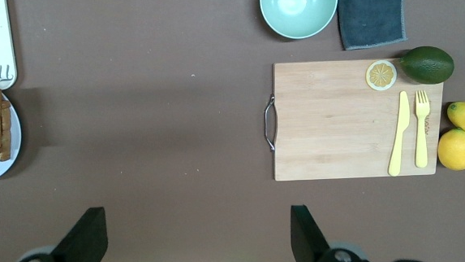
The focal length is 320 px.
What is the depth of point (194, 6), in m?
0.583
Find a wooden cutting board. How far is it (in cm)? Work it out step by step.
Position in the image: (336, 124)
Endpoints: (276, 122), (440, 115)
Span in the image = √((440 − 276)² + (122 − 115)²) = 164 px
Actual span ≈ 32.6 cm
Depth = focal length × actual span / span in the image = 320 × 32.6 / 164 = 63.6 cm
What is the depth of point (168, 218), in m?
0.659
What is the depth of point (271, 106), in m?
0.615
